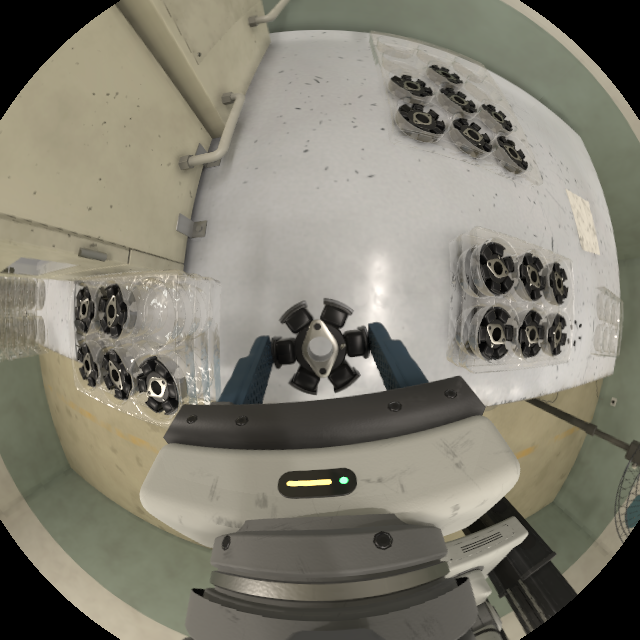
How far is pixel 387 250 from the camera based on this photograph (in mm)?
274

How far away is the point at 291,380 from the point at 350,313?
62 millimetres

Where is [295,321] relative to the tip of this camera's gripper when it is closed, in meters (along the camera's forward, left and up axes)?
(-0.012, 0.016, 0.014)

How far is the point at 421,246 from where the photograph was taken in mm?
273

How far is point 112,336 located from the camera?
19.7 centimetres

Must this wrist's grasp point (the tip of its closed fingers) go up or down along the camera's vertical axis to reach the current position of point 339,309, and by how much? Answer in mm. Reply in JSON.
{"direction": "up", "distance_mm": 22}

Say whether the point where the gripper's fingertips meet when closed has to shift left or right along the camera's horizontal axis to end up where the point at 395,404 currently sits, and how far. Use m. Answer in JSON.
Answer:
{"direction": "right", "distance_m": 0.024}

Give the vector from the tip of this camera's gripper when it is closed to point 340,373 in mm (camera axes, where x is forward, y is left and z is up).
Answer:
(-11, -14, -21)

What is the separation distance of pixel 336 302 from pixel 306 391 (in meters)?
0.065

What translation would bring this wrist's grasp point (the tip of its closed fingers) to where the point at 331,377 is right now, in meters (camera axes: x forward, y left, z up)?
(-0.010, -0.008, -0.024)

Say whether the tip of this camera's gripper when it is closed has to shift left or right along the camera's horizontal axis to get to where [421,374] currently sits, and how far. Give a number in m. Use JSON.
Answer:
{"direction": "right", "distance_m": 0.048}

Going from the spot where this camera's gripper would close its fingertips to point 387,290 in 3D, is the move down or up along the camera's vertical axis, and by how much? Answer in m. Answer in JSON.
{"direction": "up", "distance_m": 0.053}

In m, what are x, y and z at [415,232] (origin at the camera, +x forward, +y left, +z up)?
(0.272, -0.129, 0.118)

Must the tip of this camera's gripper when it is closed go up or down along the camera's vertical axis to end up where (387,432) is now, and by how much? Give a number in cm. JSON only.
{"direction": "down", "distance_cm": 1.7}

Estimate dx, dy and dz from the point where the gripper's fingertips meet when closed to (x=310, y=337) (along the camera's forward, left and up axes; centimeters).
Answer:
(-1.0, 0.6, 0.4)

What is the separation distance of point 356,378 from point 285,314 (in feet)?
0.217

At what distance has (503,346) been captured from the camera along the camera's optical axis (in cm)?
22.0

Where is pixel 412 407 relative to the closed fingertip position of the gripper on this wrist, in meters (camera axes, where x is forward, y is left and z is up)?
(-0.099, -0.029, -0.012)

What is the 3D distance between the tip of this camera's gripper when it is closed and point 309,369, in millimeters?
22

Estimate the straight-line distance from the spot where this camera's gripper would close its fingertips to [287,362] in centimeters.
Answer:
2.8
